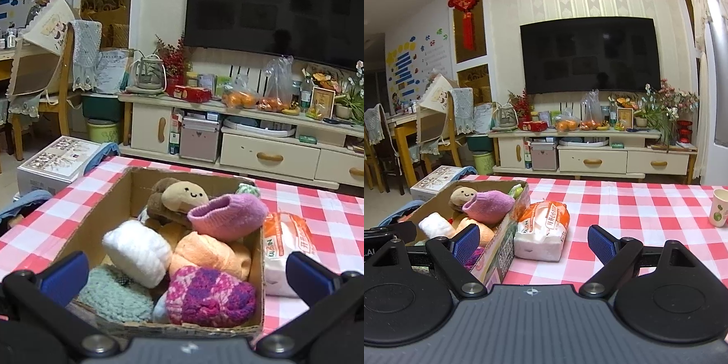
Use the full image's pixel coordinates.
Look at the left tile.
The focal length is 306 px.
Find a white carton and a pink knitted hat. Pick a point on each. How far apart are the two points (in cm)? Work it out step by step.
White carton: pixel (60, 162), depth: about 71.8 cm
Pink knitted hat: pixel (227, 217), depth: about 32.1 cm
Gap in the image plane: about 37.4 cm
Depth gap = 71.8 - 32.1 = 39.7 cm
Distance = sqrt(gap in the image plane^2 + depth gap^2) = sqrt(37.4^2 + 39.7^2) = 54.5 cm
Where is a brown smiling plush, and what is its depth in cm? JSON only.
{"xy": [185, 194], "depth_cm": 34.3}
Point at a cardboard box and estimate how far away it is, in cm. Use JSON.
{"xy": [109, 201], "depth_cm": 40.5}
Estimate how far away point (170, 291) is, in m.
0.268
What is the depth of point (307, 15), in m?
1.395
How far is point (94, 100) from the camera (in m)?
1.716
